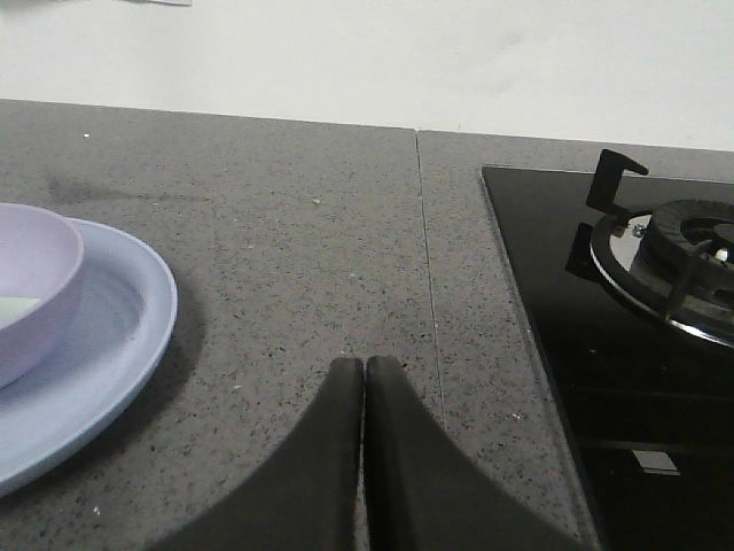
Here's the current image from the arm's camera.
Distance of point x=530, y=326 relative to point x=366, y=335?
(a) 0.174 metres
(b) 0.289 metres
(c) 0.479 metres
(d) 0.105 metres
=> (d)
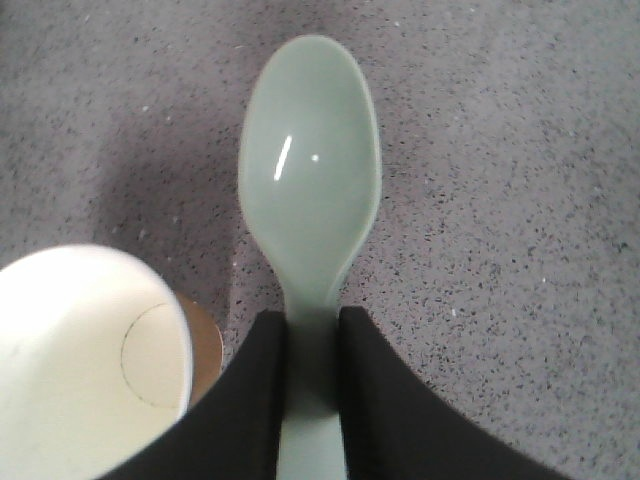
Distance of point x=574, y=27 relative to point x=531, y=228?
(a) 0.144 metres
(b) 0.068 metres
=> (a)
